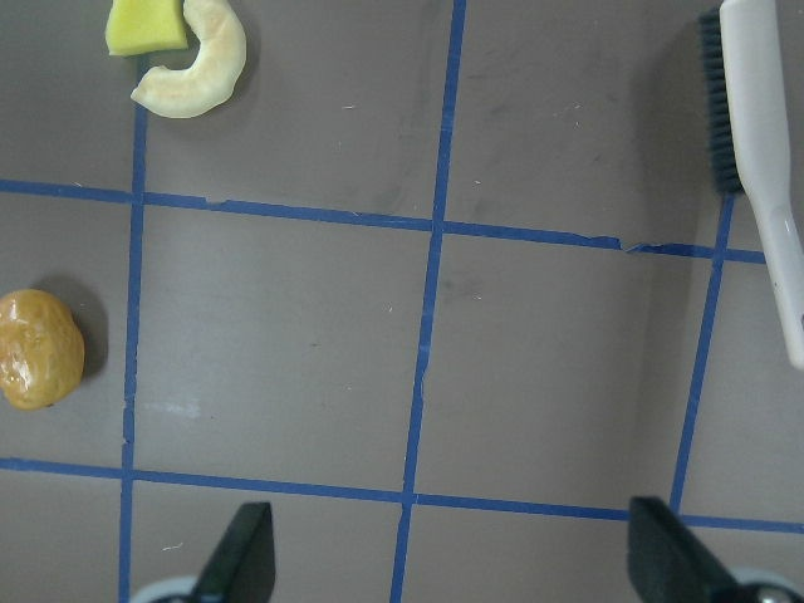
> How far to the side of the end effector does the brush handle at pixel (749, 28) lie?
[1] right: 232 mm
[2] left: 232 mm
1
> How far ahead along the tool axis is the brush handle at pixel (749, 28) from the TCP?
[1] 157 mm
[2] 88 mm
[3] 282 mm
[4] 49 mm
3
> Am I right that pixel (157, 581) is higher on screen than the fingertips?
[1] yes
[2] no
2
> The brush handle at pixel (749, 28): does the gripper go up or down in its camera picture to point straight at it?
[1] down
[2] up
2
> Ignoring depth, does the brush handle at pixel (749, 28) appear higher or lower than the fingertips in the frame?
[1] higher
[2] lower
1
